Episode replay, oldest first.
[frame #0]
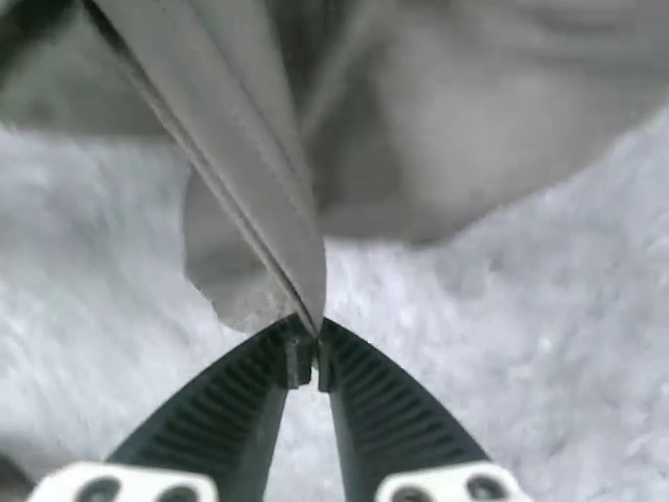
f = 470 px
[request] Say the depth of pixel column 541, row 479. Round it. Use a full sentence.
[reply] Judging by eye, pixel column 541, row 479 is 26 cm from the camera.
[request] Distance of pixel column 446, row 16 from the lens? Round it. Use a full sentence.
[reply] Judging by eye, pixel column 446, row 16 is 17 cm from the camera.
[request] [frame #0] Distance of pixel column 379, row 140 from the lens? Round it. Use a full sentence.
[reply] From the lens, pixel column 379, row 140 is about 18 cm away.
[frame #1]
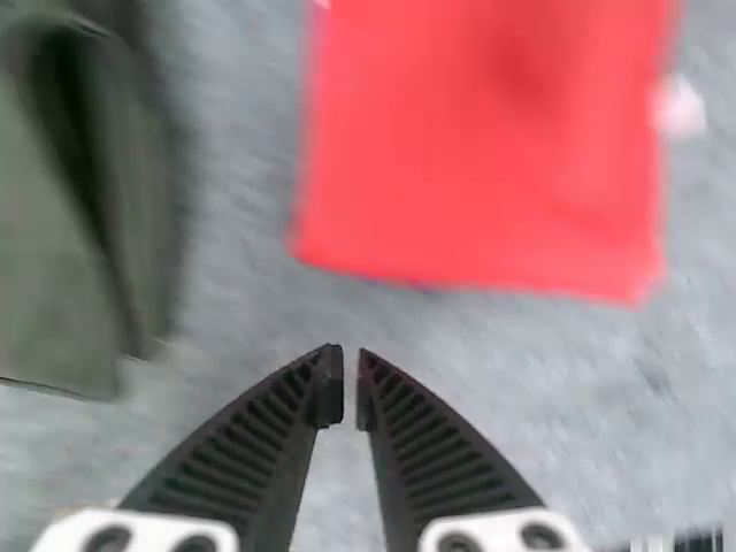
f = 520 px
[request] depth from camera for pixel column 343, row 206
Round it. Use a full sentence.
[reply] Along the camera's viewing axis, pixel column 343, row 206 is 20 cm out.
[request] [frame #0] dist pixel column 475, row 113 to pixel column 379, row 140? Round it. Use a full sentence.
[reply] From pixel column 475, row 113 to pixel column 379, row 140 it is 4 cm.
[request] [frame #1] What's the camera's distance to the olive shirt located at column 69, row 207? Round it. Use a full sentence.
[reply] Along the camera's viewing axis, the olive shirt located at column 69, row 207 is 24 cm out.
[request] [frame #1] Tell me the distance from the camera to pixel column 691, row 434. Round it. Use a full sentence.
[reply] Pixel column 691, row 434 has a depth from the camera of 29 cm.
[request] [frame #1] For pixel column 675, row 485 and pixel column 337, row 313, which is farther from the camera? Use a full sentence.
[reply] In terms of distance to the camera, between pixel column 675, row 485 and pixel column 337, row 313 the larger belongs to pixel column 675, row 485.
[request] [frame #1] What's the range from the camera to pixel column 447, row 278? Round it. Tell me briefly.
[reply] The depth of pixel column 447, row 278 is 21 cm.
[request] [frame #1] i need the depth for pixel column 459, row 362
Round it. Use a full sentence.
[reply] The range from the camera to pixel column 459, row 362 is 27 cm.
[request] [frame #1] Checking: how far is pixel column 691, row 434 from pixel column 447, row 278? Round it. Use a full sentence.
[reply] Pixel column 447, row 278 lies at a distance from pixel column 691, row 434 of about 19 cm.
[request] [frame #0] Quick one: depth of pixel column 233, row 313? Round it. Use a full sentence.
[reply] Relative to the camera, pixel column 233, row 313 sits at a depth of 21 cm.
